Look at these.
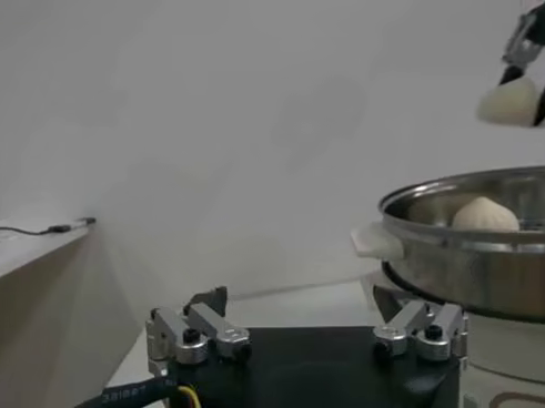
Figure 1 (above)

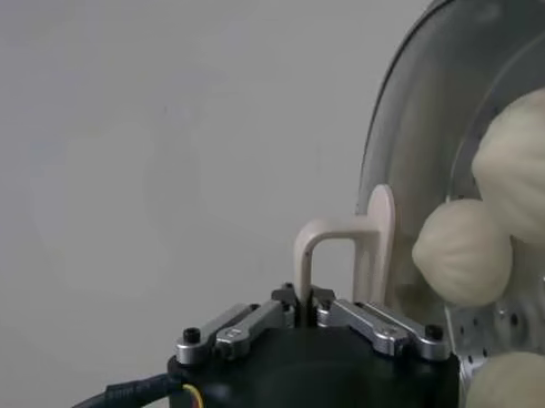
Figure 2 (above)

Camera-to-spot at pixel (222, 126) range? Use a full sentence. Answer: The camera is separated from the spot at pixel (222, 126) by 51.4 centimeters.
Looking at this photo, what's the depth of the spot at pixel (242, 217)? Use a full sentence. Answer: From the lens, the spot at pixel (242, 217) is about 53.1 centimeters away.
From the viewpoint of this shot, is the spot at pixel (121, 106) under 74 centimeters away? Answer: yes
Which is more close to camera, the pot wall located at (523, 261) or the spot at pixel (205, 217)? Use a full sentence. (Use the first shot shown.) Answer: Of the two, the pot wall located at (523, 261) and the spot at pixel (205, 217), the one nearest the camera is the pot wall located at (523, 261).
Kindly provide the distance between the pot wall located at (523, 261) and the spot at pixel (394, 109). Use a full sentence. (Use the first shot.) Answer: Measured point to point, the pot wall located at (523, 261) and the spot at pixel (394, 109) are 48.2 centimeters apart.
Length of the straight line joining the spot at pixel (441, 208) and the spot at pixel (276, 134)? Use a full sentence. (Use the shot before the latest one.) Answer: The direct distance between the spot at pixel (441, 208) and the spot at pixel (276, 134) works out to 33.4 centimeters.
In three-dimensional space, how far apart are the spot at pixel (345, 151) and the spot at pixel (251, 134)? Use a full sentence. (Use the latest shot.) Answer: Between the spot at pixel (345, 151) and the spot at pixel (251, 134), the distance is 13.6 centimeters.
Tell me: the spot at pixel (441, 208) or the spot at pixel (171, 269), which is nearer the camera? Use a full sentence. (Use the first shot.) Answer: Weighing the spot at pixel (441, 208) against the spot at pixel (171, 269) for camera distance, the nearer is the spot at pixel (441, 208).
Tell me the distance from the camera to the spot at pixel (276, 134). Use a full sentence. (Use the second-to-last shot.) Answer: As far as I can tell, the spot at pixel (276, 134) is 70.1 centimeters from the camera.
